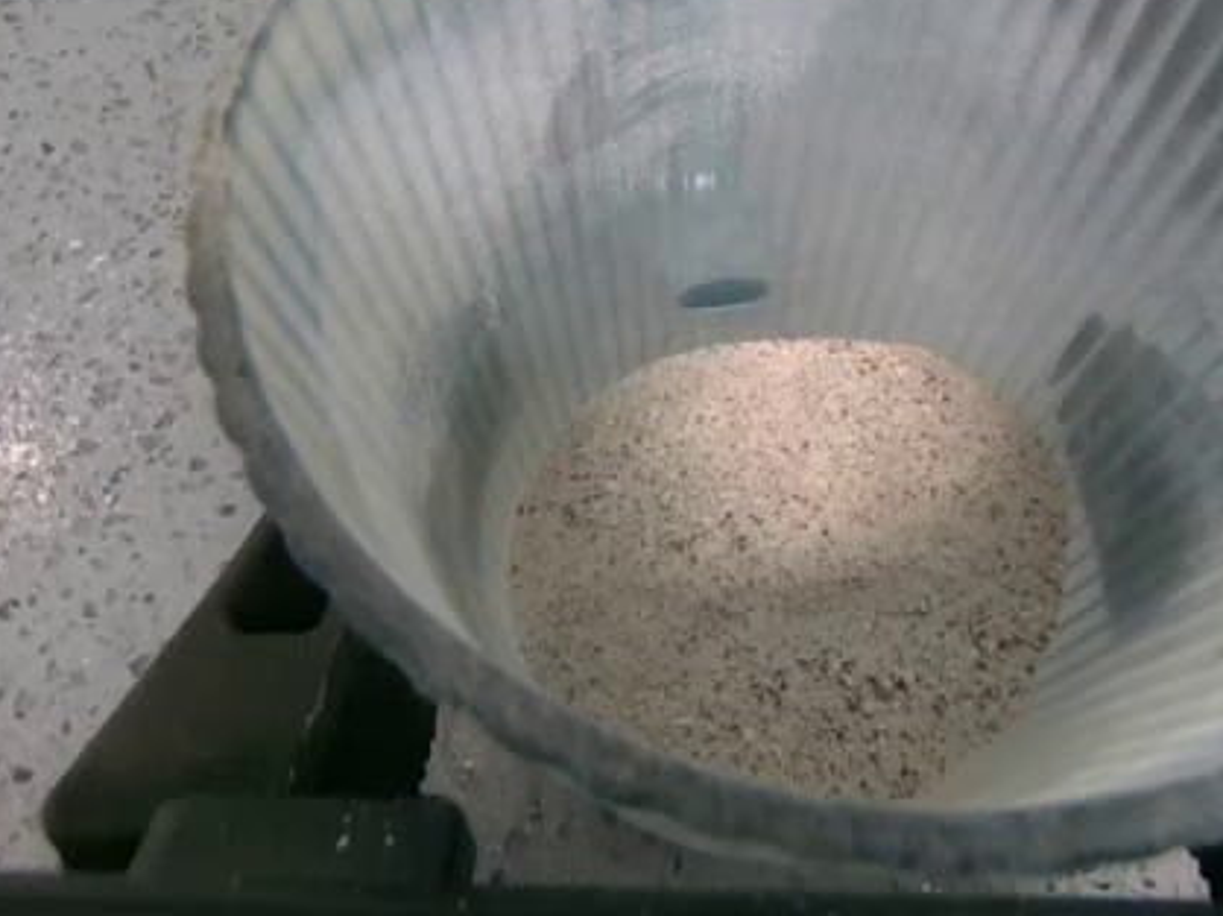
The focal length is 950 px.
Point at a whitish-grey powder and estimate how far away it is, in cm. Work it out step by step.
Pixel: (791, 537)
Edges: (531, 494), (1050, 613)
Span in the image = √((1050 - 531)² + (613 - 494)²) = 532 px
True span ≈ 8.1 cm
Depth = focal length × true span / span in the image = 950 × 8.1 / 532 = 14.5 cm
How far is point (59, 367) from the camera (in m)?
0.169
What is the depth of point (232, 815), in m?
0.061
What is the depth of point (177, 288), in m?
0.179
